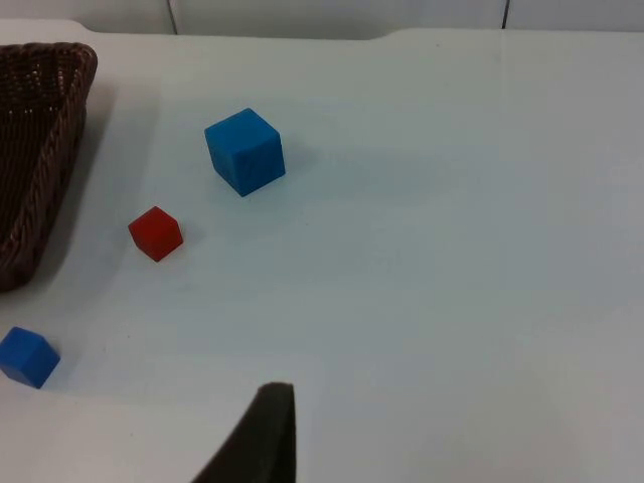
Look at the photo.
i need the depth for the big blue cube at (x=246, y=150)
No need to be exact. Answer in a sentence. -> In this image, the depth of the big blue cube at (x=246, y=150) is roughly 21 inches.
Does the spot at (x=548, y=361) sit beyond the 10 inches mark from the camera? Yes or no? -> Yes
Does the spot at (x=229, y=174) sit beyond the 52 inches mark from the camera? Yes or no? -> No
The spot at (x=57, y=446) and the spot at (x=616, y=205): which is further from the camera? Answer in a sentence. -> Between the spot at (x=57, y=446) and the spot at (x=616, y=205), the more distant from the lens is the spot at (x=616, y=205).
Tell me the distance from the viewpoint to the spot at (x=475, y=177). No need to be exact. Answer in a sentence. -> The spot at (x=475, y=177) lies at roughly 22 inches from the camera.
distance camera the spot at (x=168, y=419)
No need to be exact. Answer in a sentence. -> The camera is separated from the spot at (x=168, y=419) by 17 inches.
